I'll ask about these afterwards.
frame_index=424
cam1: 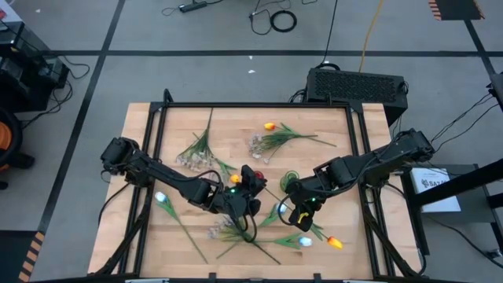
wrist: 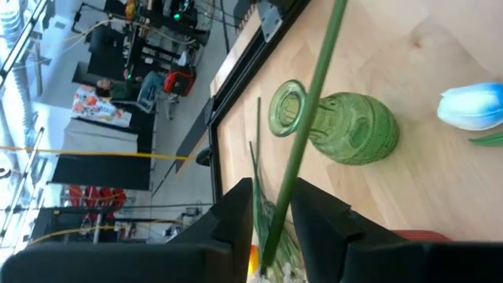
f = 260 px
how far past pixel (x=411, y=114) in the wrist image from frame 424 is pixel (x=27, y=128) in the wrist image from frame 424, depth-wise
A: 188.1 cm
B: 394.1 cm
B
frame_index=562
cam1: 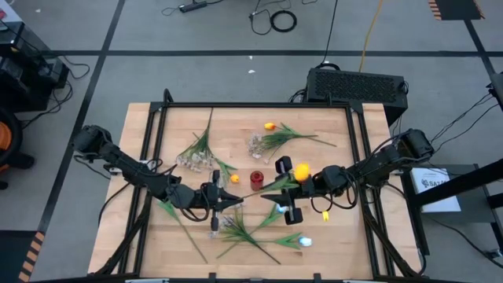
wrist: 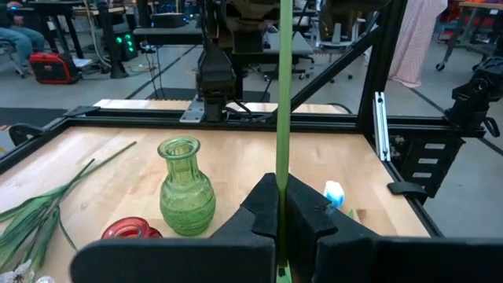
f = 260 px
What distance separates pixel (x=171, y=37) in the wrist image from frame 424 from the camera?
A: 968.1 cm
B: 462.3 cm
B
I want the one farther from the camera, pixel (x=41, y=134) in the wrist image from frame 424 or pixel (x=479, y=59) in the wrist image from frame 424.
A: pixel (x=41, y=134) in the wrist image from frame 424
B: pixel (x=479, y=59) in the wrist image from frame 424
A
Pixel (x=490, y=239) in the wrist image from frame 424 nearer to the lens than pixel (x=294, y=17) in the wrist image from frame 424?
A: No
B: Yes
B
